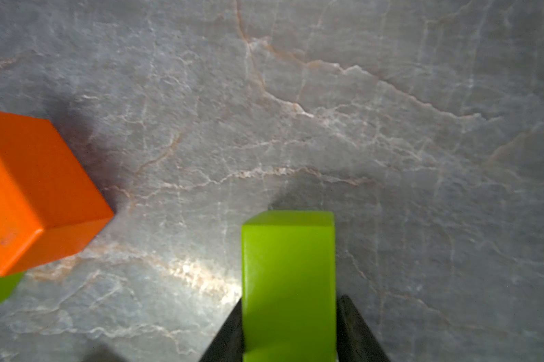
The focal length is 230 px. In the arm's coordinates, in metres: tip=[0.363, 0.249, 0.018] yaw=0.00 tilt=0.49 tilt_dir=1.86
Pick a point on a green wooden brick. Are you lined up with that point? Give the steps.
Green wooden brick: pixel (282, 340)
Where the gripper would land: (292, 312)
Error right in the image ≈ 0.000 m
Error up in the image ≈ 0.003 m
Image right, in the arm's axes = (cos(yaw), sin(yaw)) = (cos(0.00), sin(0.00)) = (1.000, 0.000)
Image up, in the arm's axes = (-sin(yaw), cos(yaw)) = (0.000, 1.000)
Move = error right × image right + error up × image up = 0.000 × (1.000, 0.000) + 0.003 × (0.000, 1.000) = (0.000, 0.003) m
New position = tip + move = (0.363, 0.249) + (0.000, 0.003) = (0.363, 0.252) m
Distance to move = √(0.000² + 0.003²) = 0.003 m
Lined up (within 0.02 m)? 0.003 < 0.02, so yes
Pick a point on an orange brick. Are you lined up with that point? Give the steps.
Orange brick: pixel (35, 209)
Where the gripper would land: (292, 312)
Error right in the image ≈ -0.095 m
Error up in the image ≈ 0.040 m
Image right, in the arm's axes = (cos(yaw), sin(yaw)) = (cos(0.00), sin(0.00)) = (1.000, 0.000)
Image up, in the arm's axes = (-sin(yaw), cos(yaw)) = (0.000, 1.000)
Move = error right × image right + error up × image up = -0.095 × (1.000, 0.000) + 0.040 × (0.000, 1.000) = (-0.095, 0.040) m
New position = tip + move = (0.363, 0.249) + (-0.095, 0.040) = (0.268, 0.289) m
Distance to move = √((-0.095)² + 0.040²) = 0.103 m
Lined up (within 0.02 m)? 0.103 ≥ 0.02, so no
